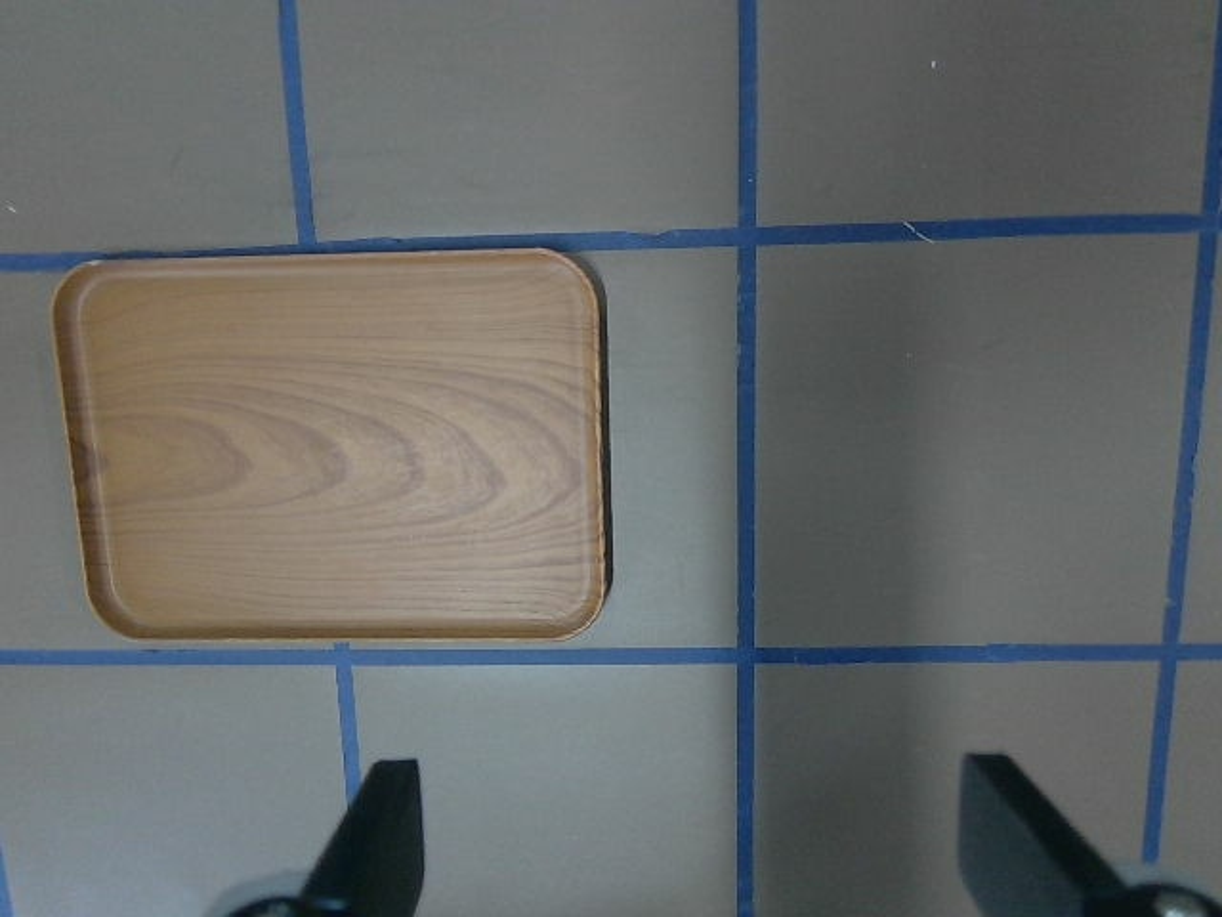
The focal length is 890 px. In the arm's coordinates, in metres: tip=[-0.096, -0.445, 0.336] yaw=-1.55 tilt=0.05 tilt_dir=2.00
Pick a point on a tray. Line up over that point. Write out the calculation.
Tray: at (325, 444)
Where the gripper would land: (672, 479)
Gap right in the picture ≈ -0.200 m
Gap up in the picture ≈ 0.023 m
Picture right, in the arm's axes = (cos(yaw), sin(yaw)) = (cos(-1.55), sin(-1.55)) = (0.021, -1.000)
Picture up, in the arm's axes = (-sin(yaw), cos(yaw)) = (1.000, 0.021)
Move = gap right · picture right + gap up · picture up = -0.200 · (0.021, -1.000) + 0.023 · (1.000, 0.021) = (0.019, 0.200) m
Target = tip + move = (-0.096, -0.445) + (0.019, 0.200) = (-0.077, -0.245) m
Distance to move = √(0.019² + 0.200²) = 0.201 m
Lined up to begin with (within 0.02 m)? 0.201 ≥ 0.02, so no
